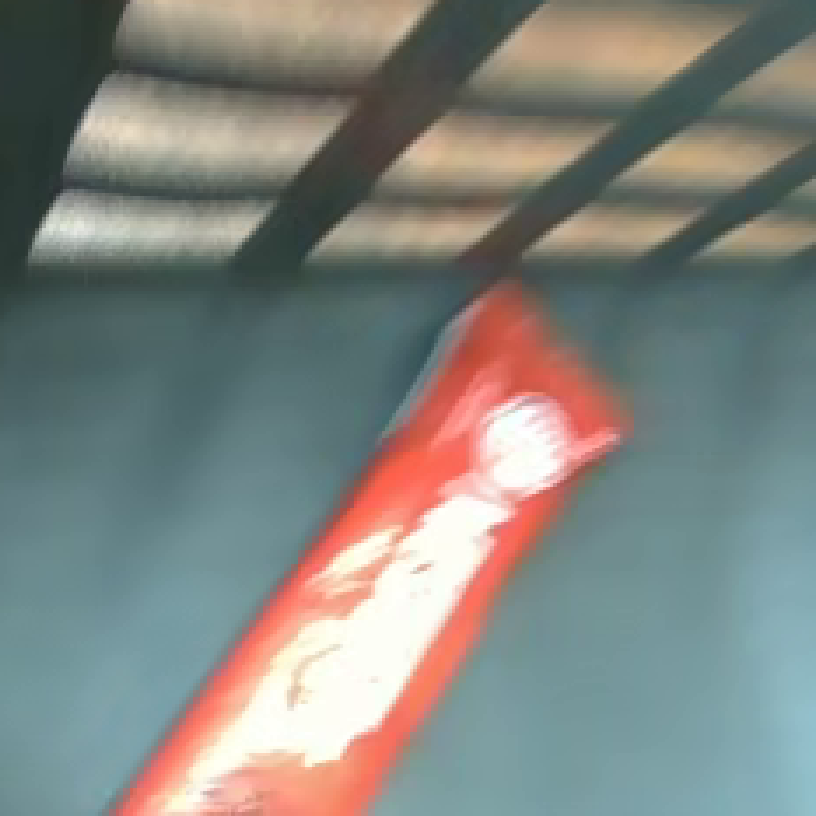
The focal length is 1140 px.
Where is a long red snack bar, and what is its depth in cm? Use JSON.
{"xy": [330, 681], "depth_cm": 17.3}
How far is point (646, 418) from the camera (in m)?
0.21
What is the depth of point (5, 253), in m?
0.15
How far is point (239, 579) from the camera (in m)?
0.17
